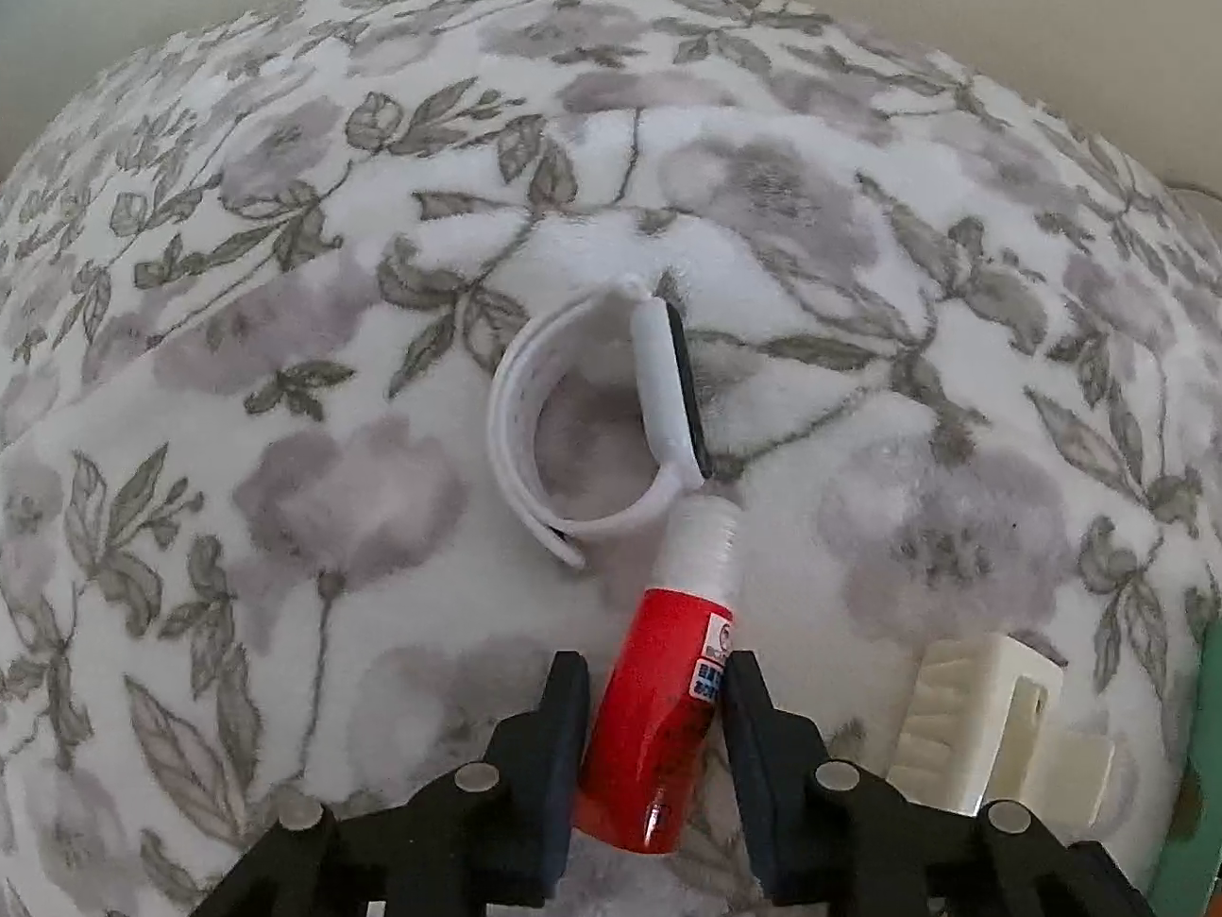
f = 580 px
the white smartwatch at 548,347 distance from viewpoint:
5 inches
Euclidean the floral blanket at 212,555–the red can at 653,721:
5 inches
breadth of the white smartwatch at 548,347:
2 inches
